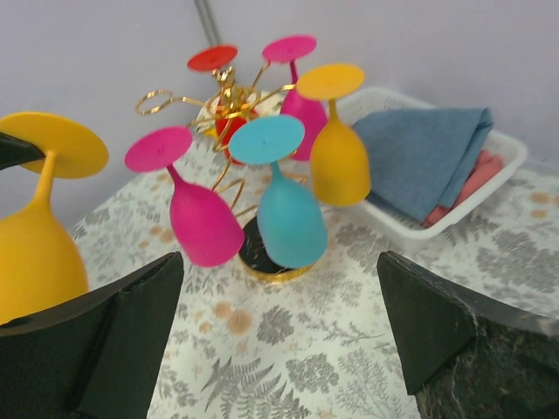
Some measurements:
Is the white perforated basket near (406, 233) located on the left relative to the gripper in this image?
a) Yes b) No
b

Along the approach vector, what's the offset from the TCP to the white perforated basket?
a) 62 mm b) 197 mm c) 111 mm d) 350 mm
b

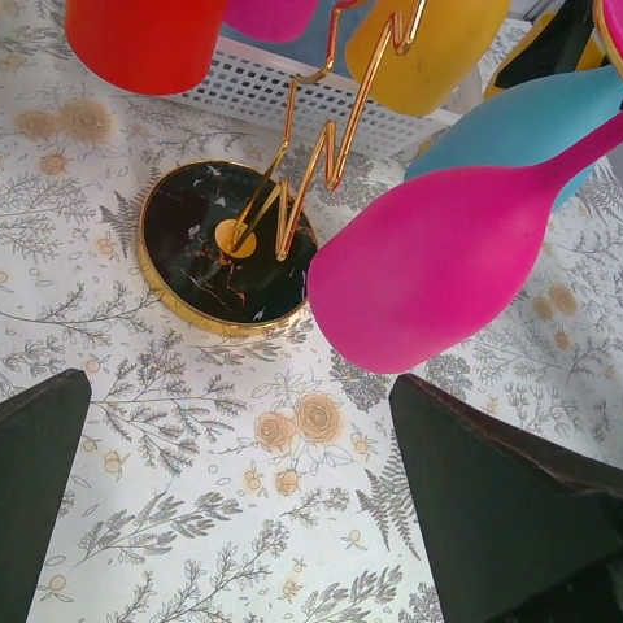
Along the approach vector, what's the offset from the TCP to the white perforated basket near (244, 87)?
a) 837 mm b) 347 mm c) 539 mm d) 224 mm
b

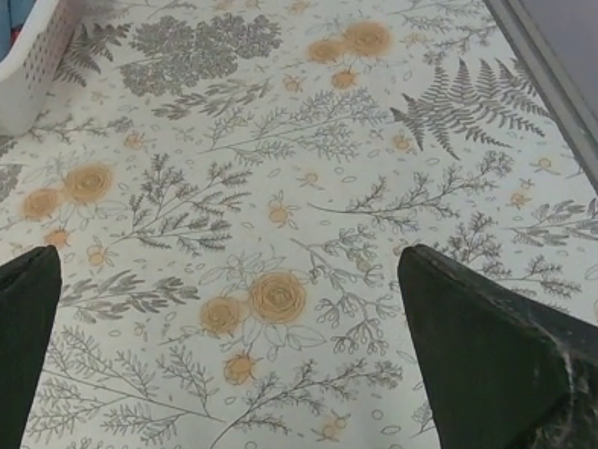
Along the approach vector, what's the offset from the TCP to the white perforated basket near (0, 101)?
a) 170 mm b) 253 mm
b

